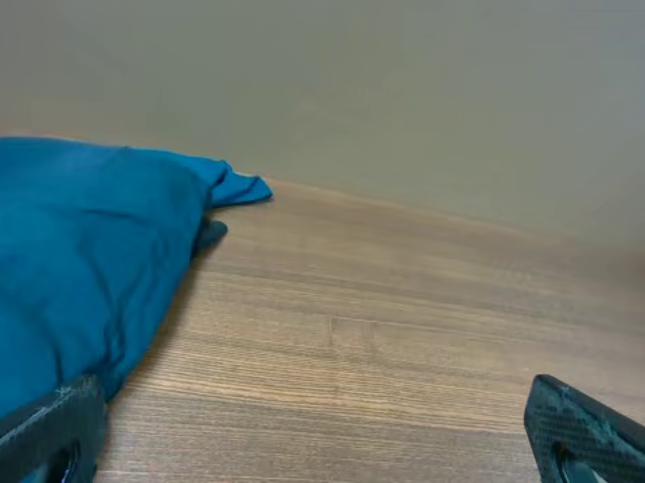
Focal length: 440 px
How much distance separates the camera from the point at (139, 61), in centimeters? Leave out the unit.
53.4

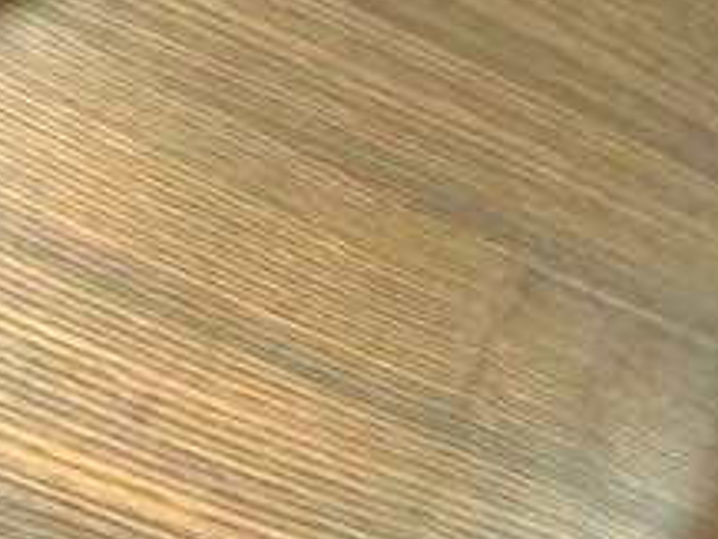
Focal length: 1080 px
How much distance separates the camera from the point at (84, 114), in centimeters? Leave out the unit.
25.0

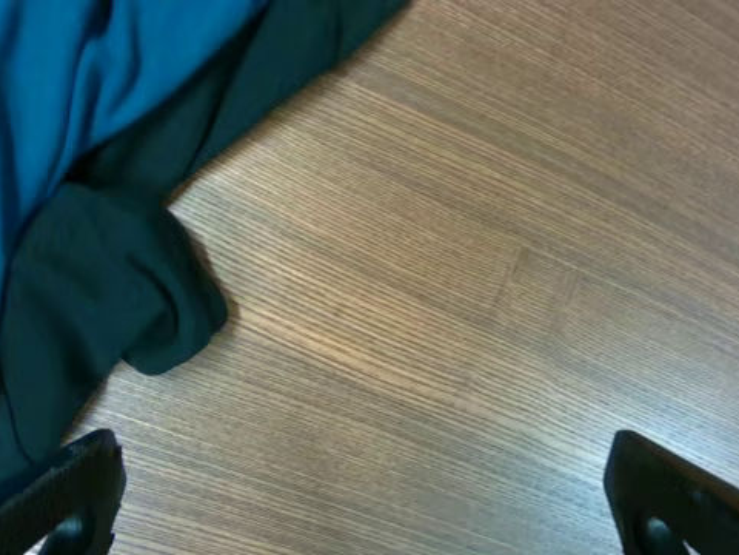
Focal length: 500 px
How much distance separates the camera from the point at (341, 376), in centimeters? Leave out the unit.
24.6

